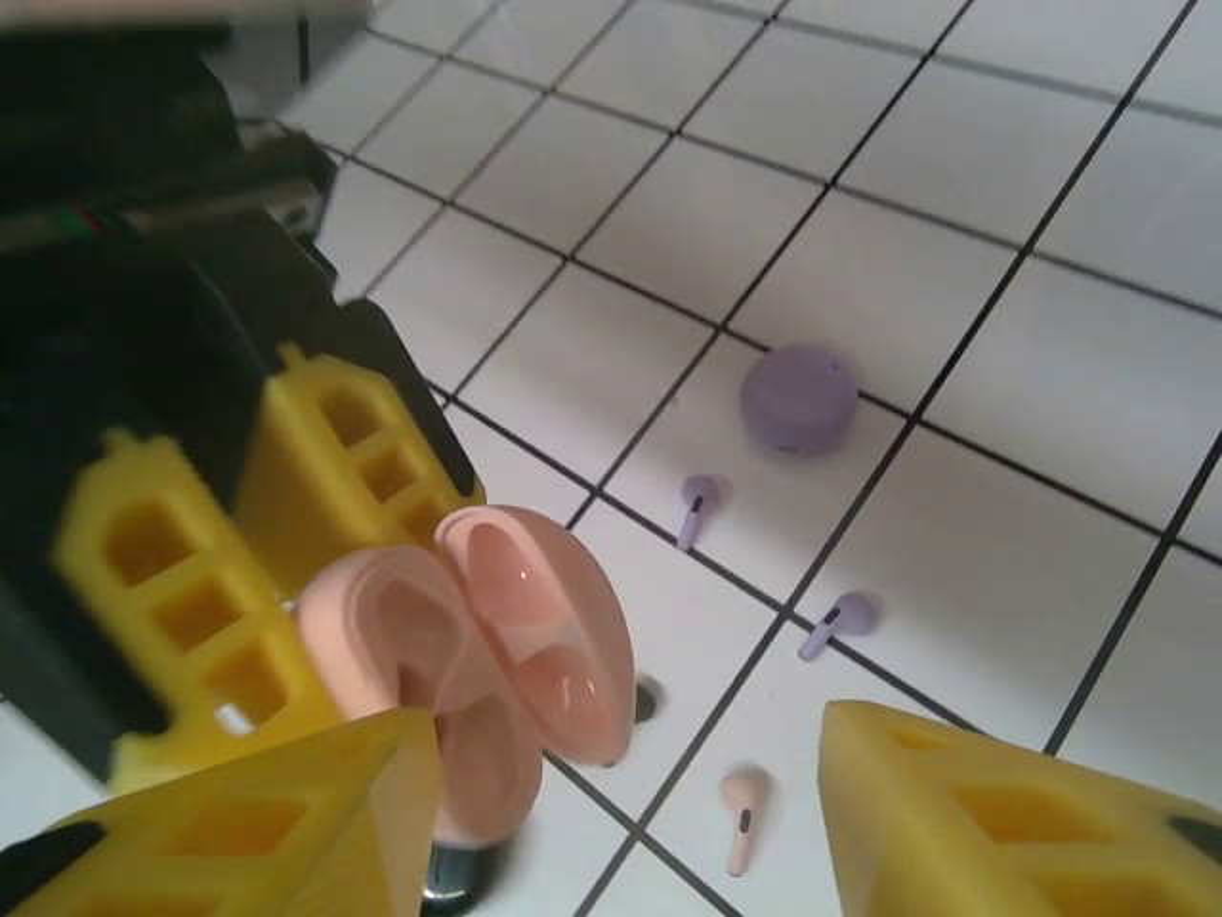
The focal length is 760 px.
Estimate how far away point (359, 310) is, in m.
0.129
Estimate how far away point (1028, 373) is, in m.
0.315
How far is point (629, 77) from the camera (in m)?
0.462
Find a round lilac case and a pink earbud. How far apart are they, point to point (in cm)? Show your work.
Round lilac case: pixel (799, 398), depth ≈ 31.5 cm
Pink earbud: pixel (741, 814), depth ≈ 26.8 cm
Gap in the image plane ≈ 15.6 cm
Depth gap = 31.5 - 26.8 = 4.7 cm
Distance = √(gap in the image plane² + depth gap²) = √(15.6² + 4.7²) = 16.3 cm
